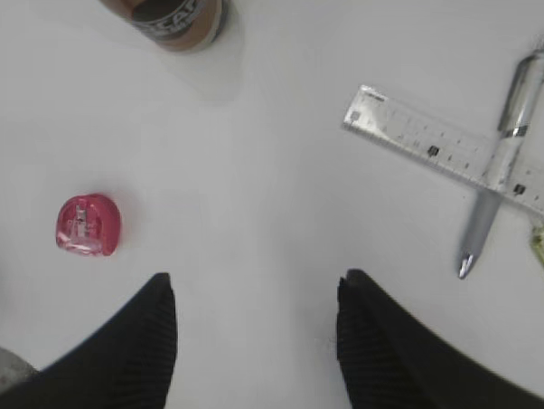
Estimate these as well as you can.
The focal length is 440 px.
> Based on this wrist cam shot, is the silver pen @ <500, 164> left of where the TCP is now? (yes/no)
No.
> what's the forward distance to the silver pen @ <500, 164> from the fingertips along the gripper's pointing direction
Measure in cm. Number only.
13.1
